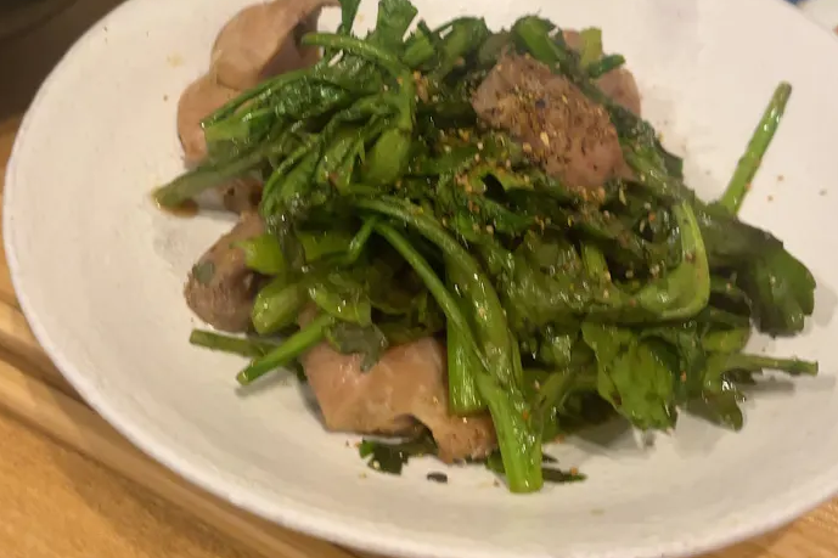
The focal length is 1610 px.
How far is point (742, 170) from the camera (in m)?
0.417
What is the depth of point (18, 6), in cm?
42.0
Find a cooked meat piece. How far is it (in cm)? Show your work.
Location: (397, 396)
Edge pixels: (302, 362), (494, 433)
Apparent size = √((494 − 302)² + (433 − 362)²) = 205 px
Real size ≈ 4.6 cm
Depth = focal length × real size ÷ apparent size = 1610 × 4.6 ÷ 205 = 36.1 cm
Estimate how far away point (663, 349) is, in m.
0.367
